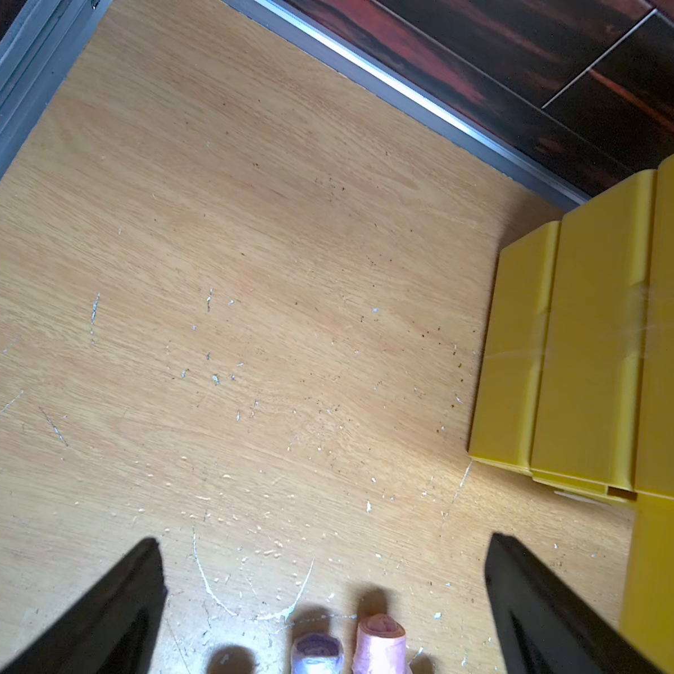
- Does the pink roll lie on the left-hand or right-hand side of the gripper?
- Right
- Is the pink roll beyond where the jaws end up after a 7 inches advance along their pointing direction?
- No
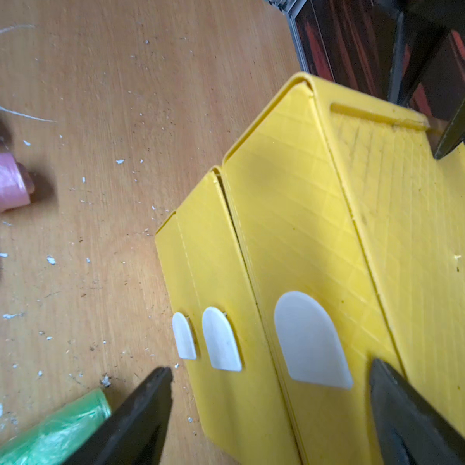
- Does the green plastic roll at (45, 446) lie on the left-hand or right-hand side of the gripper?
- Left
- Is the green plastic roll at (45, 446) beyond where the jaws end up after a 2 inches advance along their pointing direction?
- No
